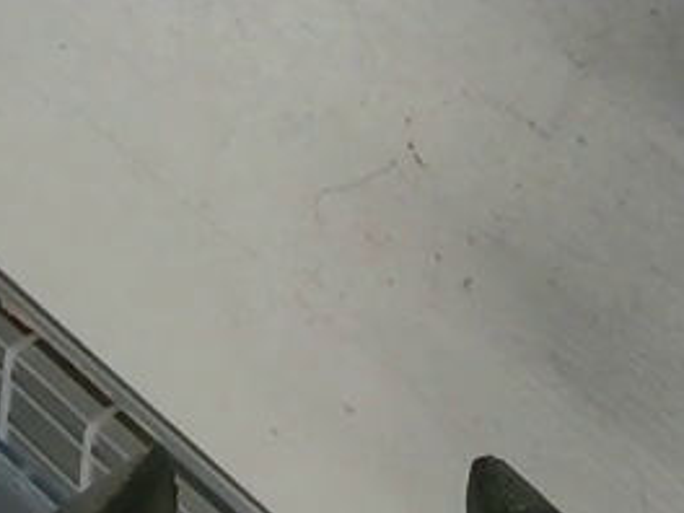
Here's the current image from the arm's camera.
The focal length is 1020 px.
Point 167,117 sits 29 cm from the camera.
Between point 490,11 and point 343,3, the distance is 4 cm.
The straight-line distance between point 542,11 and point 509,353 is 8 cm.
